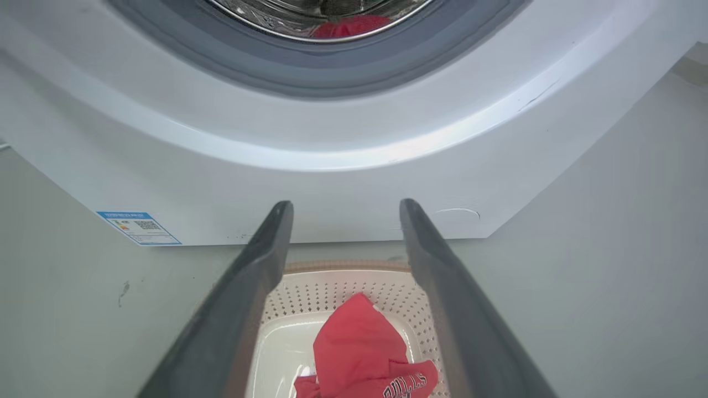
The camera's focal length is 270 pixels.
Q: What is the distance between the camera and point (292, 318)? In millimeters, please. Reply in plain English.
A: Along the camera's viewing axis, point (292, 318) is 413 millimeters out.
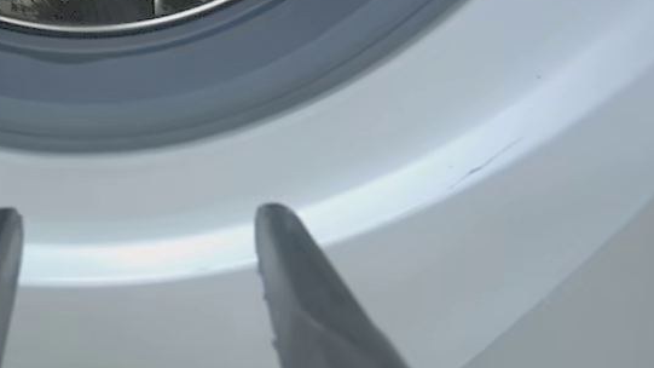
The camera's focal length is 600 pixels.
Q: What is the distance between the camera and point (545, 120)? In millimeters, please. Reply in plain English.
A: Along the camera's viewing axis, point (545, 120) is 292 millimeters out.
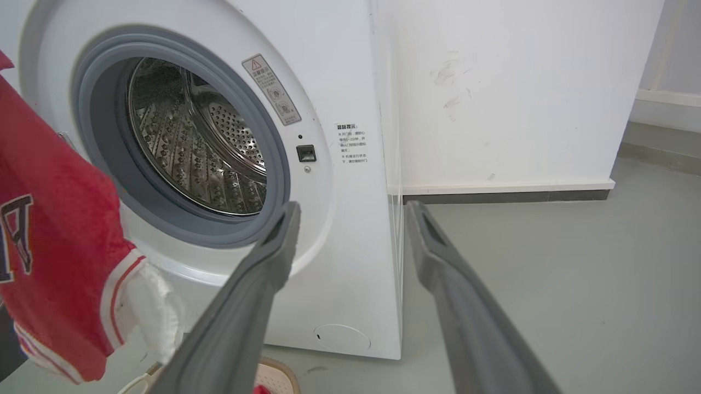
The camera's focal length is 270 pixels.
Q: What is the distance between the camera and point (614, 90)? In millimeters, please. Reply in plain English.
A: Along the camera's viewing axis, point (614, 90) is 709 millimeters out.
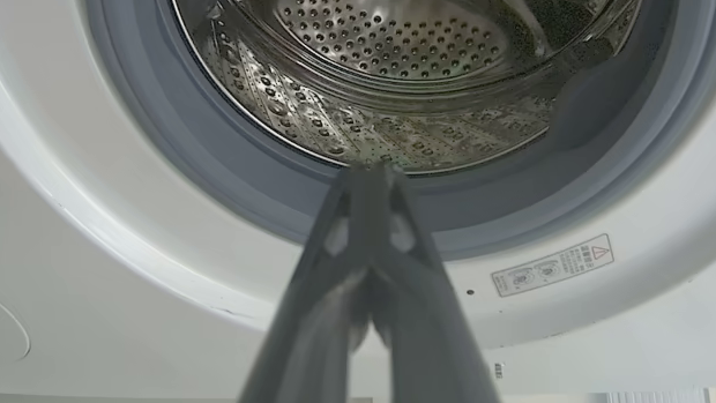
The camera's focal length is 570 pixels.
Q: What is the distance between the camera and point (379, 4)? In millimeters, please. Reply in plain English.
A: Along the camera's viewing axis, point (379, 4) is 669 millimeters out.
